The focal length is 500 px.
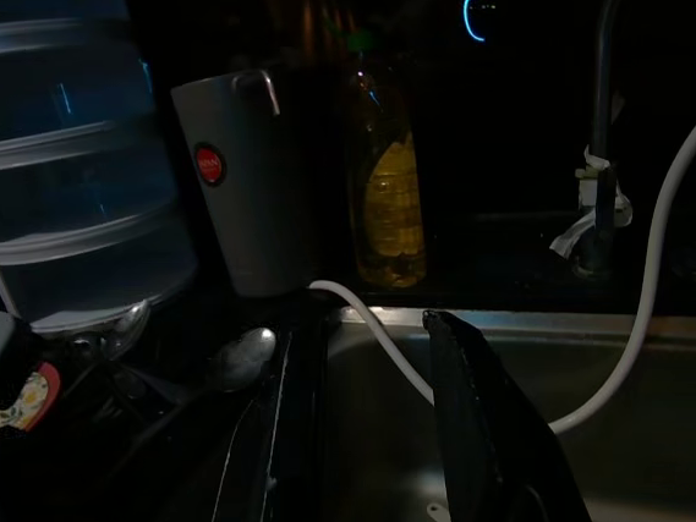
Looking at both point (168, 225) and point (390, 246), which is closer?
point (390, 246)

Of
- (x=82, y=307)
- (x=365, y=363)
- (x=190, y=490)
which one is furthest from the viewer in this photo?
(x=82, y=307)

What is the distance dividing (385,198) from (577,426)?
0.890 ft

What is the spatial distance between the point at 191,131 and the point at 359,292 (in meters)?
0.233

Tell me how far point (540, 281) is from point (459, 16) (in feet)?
0.854

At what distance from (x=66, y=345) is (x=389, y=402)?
317 millimetres

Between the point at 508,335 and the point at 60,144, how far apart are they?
1.516 ft

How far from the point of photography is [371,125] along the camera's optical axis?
464 mm

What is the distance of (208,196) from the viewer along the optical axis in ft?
1.657

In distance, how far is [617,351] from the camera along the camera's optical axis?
0.417 metres

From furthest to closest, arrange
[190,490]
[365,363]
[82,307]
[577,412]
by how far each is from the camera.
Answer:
[82,307]
[365,363]
[577,412]
[190,490]

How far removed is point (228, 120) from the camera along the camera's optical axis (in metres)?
0.459

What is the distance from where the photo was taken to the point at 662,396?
1.344 feet

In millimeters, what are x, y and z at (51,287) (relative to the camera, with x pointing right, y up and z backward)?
(-335, -30, -548)

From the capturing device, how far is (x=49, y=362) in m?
0.434

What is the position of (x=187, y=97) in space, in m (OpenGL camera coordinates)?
(-0.154, 0.158, -0.468)

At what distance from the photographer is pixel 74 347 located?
1.497ft

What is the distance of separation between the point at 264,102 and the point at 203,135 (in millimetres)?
68

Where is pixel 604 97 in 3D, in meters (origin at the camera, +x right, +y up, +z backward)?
(0.206, 0.131, -0.395)

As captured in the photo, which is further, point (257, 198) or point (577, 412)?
point (257, 198)

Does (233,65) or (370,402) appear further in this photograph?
(233,65)

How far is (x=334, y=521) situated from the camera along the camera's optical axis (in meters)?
0.461

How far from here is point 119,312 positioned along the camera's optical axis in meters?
0.519
